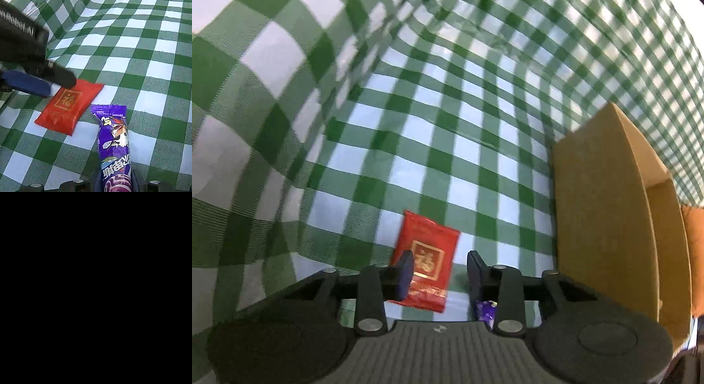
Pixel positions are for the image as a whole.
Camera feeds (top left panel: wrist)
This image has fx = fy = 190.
What is the distance between the camera and the point at (60, 20)? The depth of the point at (60, 20) is 37.4 centimeters.
Work out how far the point at (186, 179) is from the camera's viewpoint. From the viewpoint of this photo, the point at (186, 179) is 14.6 centimeters away.
Depth estimate for the purple snack bar at (116, 158), please. The camera is separated from the purple snack bar at (116, 158) by 12.7 centimeters.
